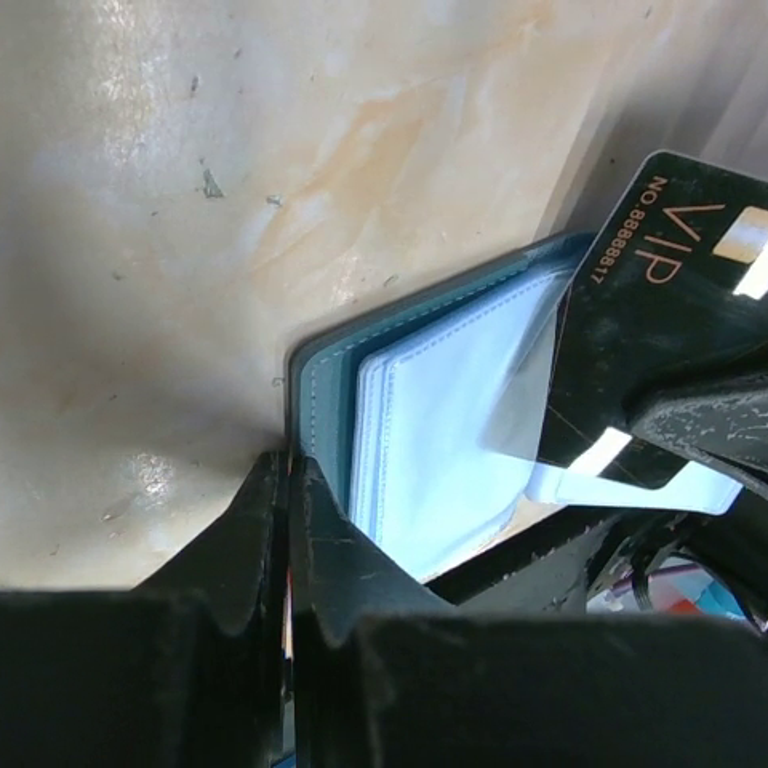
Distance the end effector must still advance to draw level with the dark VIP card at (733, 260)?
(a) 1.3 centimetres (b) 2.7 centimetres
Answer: (b) 2.7 centimetres
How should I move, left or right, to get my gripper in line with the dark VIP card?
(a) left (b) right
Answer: (b) right
